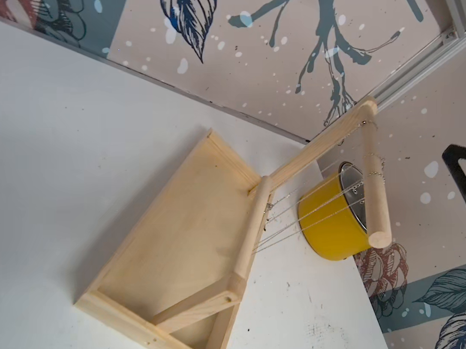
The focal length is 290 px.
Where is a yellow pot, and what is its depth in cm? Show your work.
Pixel: (337, 235)
Edge pixels: (328, 177), (337, 259)
Size in pixels = sqrt((337 - 328)^2 + (259 - 177)^2) = 82 px
True size: about 15.8 cm
Depth = focal length * true size / size in pixels = 290 * 15.8 / 82 = 55.9 cm
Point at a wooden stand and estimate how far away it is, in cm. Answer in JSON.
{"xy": [166, 292], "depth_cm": 33.7}
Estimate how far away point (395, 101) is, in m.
0.73
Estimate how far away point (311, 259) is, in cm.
57.9
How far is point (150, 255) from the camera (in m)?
0.34
